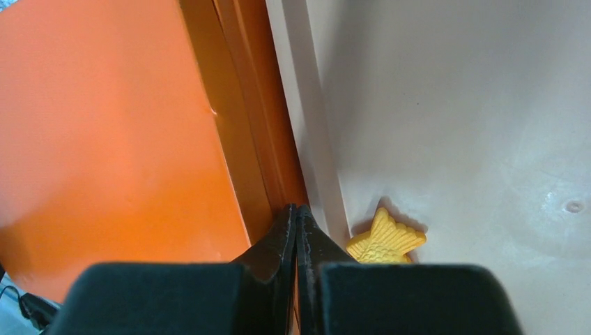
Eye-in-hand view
> How far is the pink tray at x=557, y=202 from me, looking through this camera? Give it in millimeters.
129 mm.
> How far does the fish-shaped cookie at x=385, y=241 lie from the point of view of this shot? Give it in millimeters.
160 mm.
> Quick one: depth of the point at x=539, y=30? Give it in millimeters.
110 mm.
> Looking at this photo, would you say the point at x=259, y=120 is nearer to the camera than the point at x=26, y=302?
Yes.
> Depth check: is the point at x=414, y=74 in front of the point at x=398, y=218 from the camera's point of view?
Yes.
> What's the straight distance from the fish-shaped cookie at x=385, y=241 over to the pink tray at x=557, y=202? Give it in millimeters.
77 mm.
> What's the as-the-crow-flies distance from the point at x=398, y=218 to the point at x=259, y=120? Give it in millimeters.
91 mm.
> I'd like to know the distance between the point at x=26, y=302 and the point at x=539, y=30. Give it in millimeters.
694 mm.
